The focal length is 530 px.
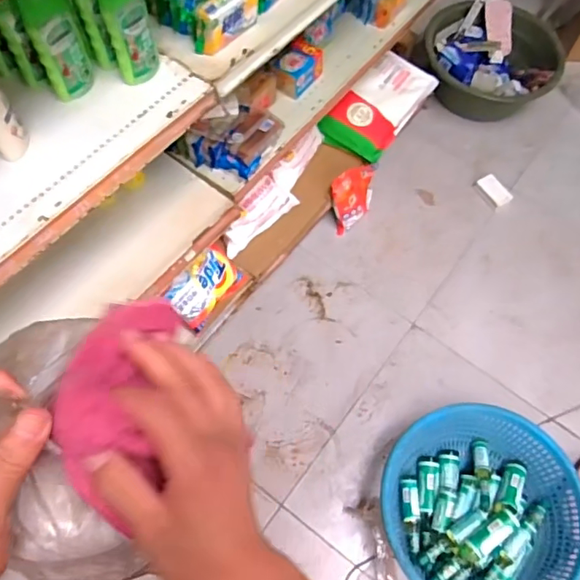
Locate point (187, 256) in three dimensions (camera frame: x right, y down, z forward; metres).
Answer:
(-0.201, -0.066, 1.062)

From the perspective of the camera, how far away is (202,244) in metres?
1.07

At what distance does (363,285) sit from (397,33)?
64.2 centimetres

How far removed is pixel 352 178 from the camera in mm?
1474

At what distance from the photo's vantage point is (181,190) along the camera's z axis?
1.11 m

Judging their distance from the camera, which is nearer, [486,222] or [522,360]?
[522,360]

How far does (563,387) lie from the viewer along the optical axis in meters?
1.37

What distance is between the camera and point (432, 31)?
5.578 feet

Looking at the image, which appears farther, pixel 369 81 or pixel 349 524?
pixel 369 81

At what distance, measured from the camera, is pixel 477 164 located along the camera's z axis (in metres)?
1.66

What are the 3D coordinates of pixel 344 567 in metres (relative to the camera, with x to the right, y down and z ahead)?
(0.124, 0.626, 1.185)

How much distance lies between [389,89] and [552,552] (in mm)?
1268

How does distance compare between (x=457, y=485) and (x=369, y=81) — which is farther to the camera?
(x=369, y=81)

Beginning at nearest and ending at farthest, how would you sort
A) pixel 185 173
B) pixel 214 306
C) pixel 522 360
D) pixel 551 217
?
1. pixel 185 173
2. pixel 214 306
3. pixel 522 360
4. pixel 551 217

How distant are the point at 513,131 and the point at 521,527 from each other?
1.16 metres

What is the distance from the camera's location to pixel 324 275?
1.49 m

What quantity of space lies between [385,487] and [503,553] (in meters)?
0.29

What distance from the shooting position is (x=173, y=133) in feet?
2.69

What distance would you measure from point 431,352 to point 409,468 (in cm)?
31.4

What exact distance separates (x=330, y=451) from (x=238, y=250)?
0.56 meters

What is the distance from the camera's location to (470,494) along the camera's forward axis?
117.8cm

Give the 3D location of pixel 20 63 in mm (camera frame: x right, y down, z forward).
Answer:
(-387, -326, 790)

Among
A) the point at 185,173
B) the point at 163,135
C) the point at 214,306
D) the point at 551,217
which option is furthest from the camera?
the point at 551,217
